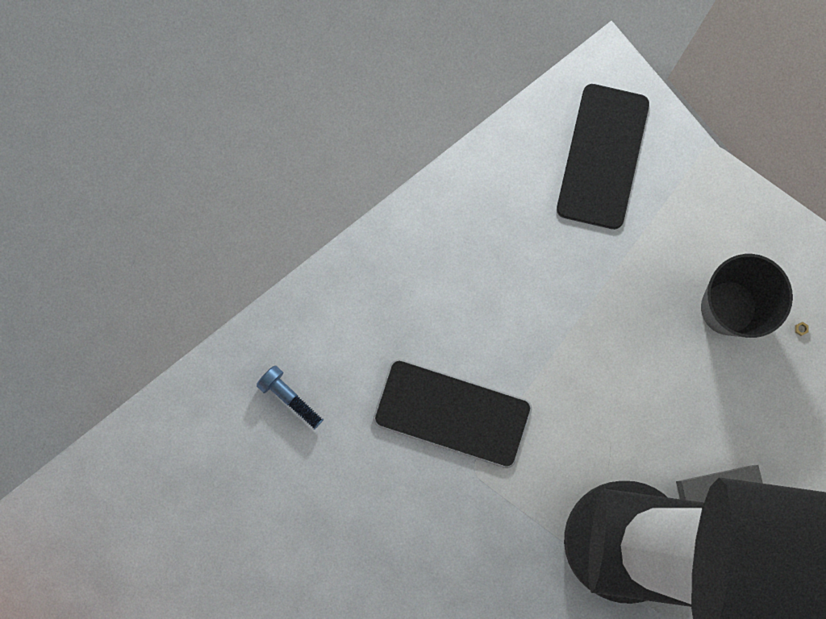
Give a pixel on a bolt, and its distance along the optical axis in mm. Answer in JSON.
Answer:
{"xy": [287, 396], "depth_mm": 1411}

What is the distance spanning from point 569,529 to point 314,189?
1066mm

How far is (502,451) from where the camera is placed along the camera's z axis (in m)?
1.418

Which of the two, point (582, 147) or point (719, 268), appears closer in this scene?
point (719, 268)

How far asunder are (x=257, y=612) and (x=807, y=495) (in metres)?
0.784

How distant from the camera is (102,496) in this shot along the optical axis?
1.421 m

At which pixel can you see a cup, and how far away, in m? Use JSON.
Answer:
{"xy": [747, 297], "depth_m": 1.443}

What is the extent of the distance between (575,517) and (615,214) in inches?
12.92

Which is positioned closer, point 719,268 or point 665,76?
point 719,268

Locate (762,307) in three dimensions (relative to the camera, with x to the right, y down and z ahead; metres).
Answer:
(0.370, -0.002, 1.421)

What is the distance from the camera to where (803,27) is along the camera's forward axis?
1.781 m

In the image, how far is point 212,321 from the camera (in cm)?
227.0

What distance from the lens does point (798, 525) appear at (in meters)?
0.731

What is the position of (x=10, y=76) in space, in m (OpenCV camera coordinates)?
(-0.697, -0.404, 2.326)

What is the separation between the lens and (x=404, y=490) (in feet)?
4.662

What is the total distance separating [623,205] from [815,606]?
0.781 m

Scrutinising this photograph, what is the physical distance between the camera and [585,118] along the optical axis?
4.809 feet

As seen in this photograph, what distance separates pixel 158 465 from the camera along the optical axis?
142.5 cm
